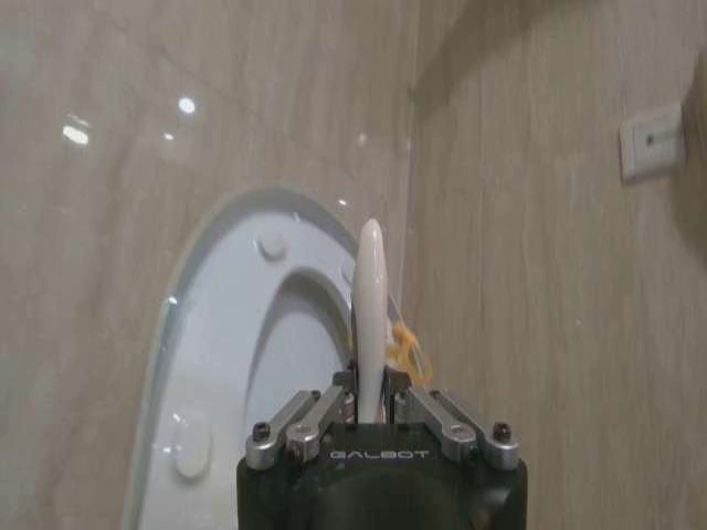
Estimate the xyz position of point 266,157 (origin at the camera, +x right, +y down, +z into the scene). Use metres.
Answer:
(-0.188, -0.189, 0.772)

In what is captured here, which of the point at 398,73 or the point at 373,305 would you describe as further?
the point at 398,73

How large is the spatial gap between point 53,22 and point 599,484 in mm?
1012

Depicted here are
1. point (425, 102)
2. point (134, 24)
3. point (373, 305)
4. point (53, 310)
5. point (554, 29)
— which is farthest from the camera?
point (425, 102)

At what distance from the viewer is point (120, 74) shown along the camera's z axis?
1.964 feet

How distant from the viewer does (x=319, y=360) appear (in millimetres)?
504

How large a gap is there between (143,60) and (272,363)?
483mm

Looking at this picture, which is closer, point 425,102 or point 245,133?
point 245,133

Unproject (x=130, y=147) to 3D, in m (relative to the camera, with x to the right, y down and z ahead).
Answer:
(-0.369, -0.158, 0.592)

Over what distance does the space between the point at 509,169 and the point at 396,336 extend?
48.4cm

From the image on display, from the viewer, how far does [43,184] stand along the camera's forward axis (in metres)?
0.51

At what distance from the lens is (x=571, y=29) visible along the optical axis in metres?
0.77

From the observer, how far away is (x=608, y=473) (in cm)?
57.1

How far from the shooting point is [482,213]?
0.86m

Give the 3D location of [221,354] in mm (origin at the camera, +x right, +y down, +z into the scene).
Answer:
(-135, 62, 367)

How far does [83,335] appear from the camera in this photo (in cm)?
50.6

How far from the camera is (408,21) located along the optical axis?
1.16m

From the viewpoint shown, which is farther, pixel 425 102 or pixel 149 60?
pixel 425 102

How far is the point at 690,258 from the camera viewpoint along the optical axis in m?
0.55

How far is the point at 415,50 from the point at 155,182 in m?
0.89

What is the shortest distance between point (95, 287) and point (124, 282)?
37 millimetres

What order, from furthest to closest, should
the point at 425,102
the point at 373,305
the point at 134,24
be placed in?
the point at 425,102
the point at 134,24
the point at 373,305

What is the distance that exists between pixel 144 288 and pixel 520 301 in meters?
0.70
